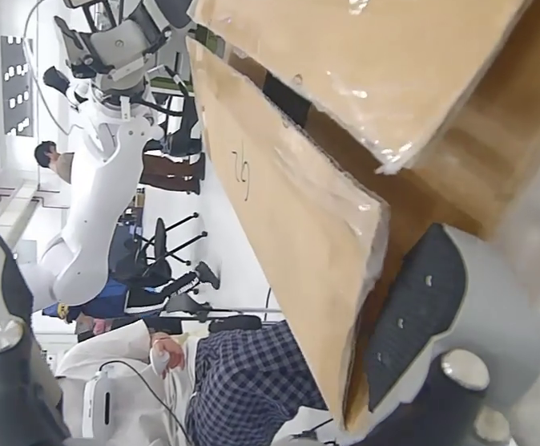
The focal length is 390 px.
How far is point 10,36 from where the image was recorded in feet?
17.506

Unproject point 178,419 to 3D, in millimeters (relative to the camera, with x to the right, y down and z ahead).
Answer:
(-242, 508, 967)

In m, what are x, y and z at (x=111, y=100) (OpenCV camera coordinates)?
(-0.190, -0.147, 0.426)

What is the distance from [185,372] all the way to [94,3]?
0.923 meters

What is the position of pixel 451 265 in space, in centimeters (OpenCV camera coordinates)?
(3.9, 0.9, 8.9)

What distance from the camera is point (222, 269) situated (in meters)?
2.878

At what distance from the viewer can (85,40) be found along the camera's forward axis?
13.53 inches

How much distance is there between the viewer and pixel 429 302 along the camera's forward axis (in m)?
0.089

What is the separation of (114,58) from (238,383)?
26.77 inches

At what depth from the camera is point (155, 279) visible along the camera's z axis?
3388 millimetres

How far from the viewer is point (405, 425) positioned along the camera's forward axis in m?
0.071

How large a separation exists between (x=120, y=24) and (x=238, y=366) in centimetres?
68.1

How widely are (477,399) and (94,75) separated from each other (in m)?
0.412

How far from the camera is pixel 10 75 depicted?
5468mm

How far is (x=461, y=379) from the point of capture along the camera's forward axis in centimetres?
7.5

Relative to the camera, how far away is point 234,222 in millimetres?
2729
